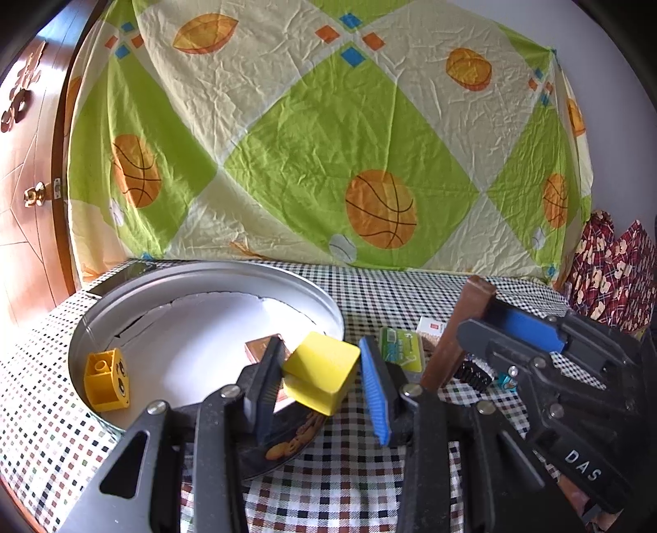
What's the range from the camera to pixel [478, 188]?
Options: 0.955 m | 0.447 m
0.447 m

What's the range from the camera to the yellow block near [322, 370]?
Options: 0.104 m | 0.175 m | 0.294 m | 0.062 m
0.104 m

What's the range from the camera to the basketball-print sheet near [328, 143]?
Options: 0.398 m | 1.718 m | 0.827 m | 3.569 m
0.398 m

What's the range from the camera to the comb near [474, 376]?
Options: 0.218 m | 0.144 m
0.218 m

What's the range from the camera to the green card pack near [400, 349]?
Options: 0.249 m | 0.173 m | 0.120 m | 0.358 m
0.249 m

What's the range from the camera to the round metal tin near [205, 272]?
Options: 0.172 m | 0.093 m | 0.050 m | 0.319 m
0.319 m

